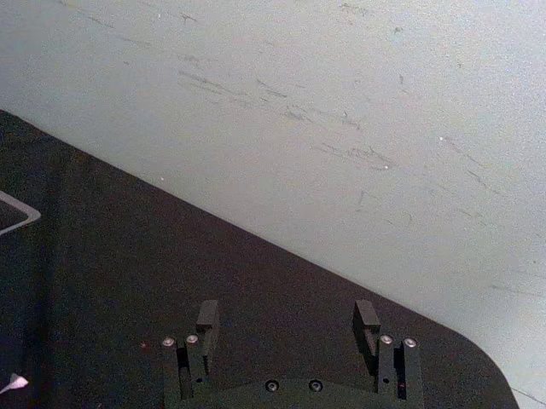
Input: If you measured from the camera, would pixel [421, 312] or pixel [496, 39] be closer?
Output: Pixel [496, 39].
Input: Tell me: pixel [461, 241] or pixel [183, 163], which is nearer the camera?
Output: Pixel [461, 241].
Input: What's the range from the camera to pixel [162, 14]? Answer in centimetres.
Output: 39.3 cm.
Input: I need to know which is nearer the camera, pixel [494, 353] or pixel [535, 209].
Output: Pixel [535, 209].
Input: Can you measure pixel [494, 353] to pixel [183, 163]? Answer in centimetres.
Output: 47.4 cm.
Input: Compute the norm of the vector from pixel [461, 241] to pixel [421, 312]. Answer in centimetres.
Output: 11.2 cm.
